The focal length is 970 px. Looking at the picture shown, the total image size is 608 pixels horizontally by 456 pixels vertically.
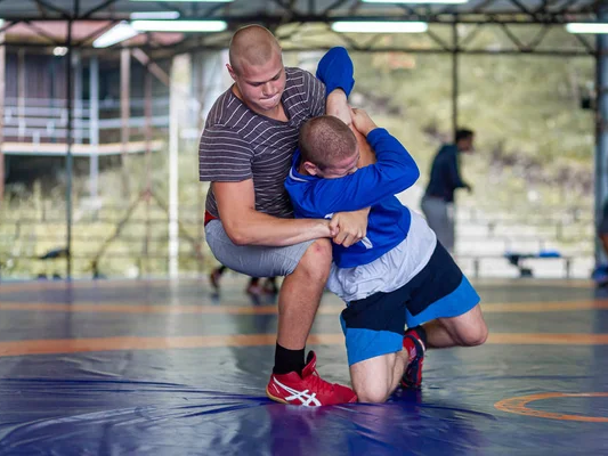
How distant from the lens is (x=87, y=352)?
3.94 meters

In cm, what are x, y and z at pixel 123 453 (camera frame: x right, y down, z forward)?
(-39, 49, 211)

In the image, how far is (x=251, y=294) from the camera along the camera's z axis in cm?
739

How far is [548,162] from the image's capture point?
16.5m

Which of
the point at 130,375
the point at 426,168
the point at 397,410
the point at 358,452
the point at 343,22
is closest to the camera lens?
the point at 358,452

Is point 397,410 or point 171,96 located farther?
point 171,96

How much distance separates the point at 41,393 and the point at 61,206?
9.69 metres

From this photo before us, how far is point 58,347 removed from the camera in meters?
4.13

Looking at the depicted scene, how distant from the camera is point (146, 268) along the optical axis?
13.8 metres

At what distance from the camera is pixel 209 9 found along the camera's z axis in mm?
11196

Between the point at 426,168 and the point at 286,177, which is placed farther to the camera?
the point at 426,168

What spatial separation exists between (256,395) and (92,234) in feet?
34.4

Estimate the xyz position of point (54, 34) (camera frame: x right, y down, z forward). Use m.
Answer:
(-3.66, -2.83, 14.22)

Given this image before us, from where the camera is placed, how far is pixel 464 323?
125 inches

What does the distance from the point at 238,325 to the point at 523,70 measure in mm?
12665

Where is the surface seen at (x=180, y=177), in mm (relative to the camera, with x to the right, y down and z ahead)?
(-1843, -759, 14543)

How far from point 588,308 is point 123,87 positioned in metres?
8.89

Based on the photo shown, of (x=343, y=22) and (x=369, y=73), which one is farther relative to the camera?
(x=369, y=73)

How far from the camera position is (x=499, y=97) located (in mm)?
16663

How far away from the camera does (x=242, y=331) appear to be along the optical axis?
481 centimetres

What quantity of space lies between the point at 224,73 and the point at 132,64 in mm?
1400

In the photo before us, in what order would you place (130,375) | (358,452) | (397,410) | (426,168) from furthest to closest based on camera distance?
1. (426,168)
2. (130,375)
3. (397,410)
4. (358,452)

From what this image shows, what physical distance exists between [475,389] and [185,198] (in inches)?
473
